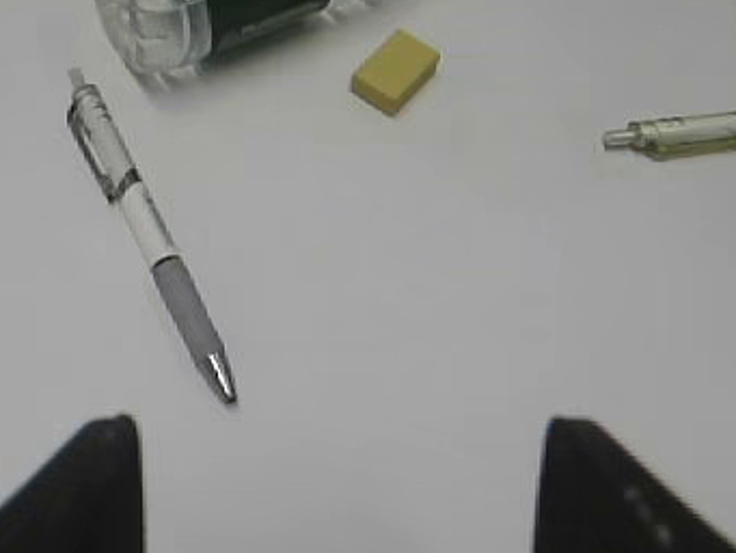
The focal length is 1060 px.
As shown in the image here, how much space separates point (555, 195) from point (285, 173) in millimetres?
103

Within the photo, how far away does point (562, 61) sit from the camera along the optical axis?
0.441 meters

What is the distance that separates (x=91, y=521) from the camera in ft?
0.320

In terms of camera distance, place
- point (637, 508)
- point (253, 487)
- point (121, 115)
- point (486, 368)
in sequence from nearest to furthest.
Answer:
point (637, 508), point (253, 487), point (486, 368), point (121, 115)

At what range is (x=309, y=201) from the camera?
39.2 centimetres

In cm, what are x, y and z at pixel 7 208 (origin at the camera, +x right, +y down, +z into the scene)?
(-12.9, -2.4, 37.5)

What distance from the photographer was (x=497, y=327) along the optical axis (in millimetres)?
376

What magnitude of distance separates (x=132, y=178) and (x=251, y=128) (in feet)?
0.173

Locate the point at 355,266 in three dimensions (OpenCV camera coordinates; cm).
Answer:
(-0.5, -0.4, 38.1)

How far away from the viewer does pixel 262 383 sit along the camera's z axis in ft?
1.164

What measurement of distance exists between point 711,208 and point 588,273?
0.198ft

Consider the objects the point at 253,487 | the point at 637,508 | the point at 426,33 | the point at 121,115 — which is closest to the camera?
the point at 637,508

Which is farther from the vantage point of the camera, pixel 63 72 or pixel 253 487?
pixel 63 72

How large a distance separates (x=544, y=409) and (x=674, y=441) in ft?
0.142

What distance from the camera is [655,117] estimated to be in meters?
0.432

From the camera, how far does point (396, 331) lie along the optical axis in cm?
37.0

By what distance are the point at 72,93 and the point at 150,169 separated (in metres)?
0.044

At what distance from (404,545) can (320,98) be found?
0.578ft

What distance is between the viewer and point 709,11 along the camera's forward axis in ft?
1.526

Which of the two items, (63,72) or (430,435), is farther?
(63,72)

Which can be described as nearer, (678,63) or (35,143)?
(35,143)

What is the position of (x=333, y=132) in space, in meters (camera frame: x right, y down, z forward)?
(-0.013, -0.056, 0.409)

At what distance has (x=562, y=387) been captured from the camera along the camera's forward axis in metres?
0.368
